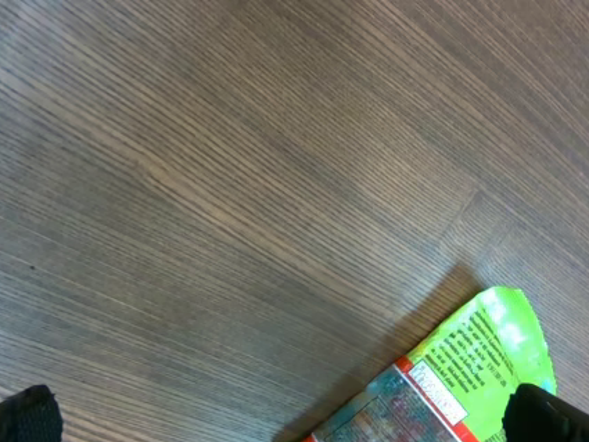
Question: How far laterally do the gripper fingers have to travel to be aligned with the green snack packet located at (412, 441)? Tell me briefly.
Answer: From here, 0.077 m right.

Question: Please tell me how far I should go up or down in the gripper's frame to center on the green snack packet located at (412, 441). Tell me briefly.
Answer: It's 0.153 m down.

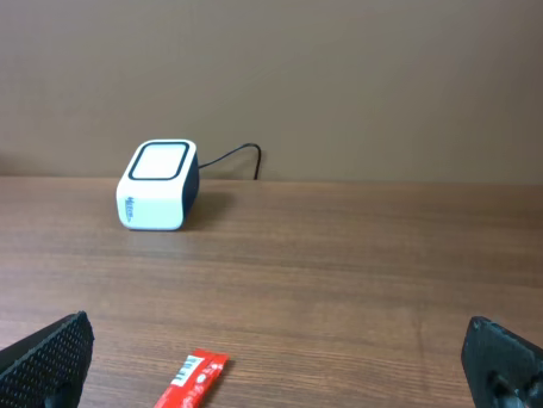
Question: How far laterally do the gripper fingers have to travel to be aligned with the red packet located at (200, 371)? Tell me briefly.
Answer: From here, 0.060 m left.

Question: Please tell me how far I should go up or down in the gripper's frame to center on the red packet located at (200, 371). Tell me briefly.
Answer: It's 0.178 m down.

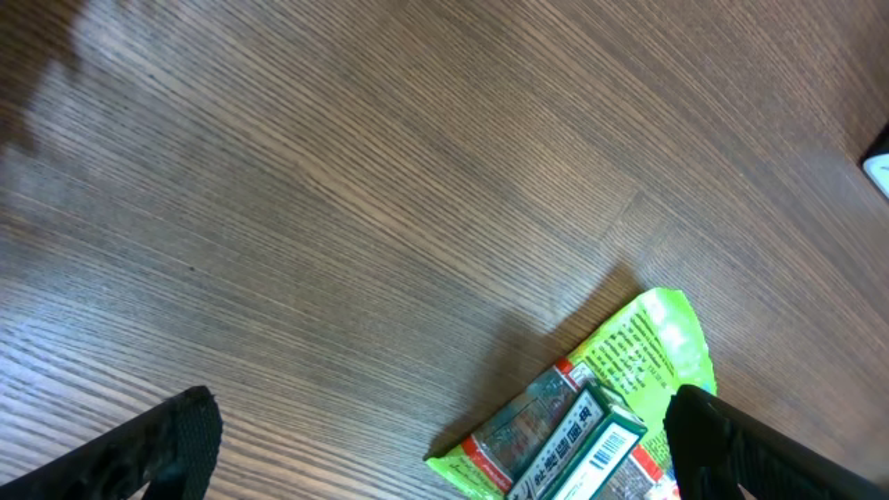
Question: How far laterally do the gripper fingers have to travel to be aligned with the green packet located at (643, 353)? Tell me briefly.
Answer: From here, 0.119 m right.

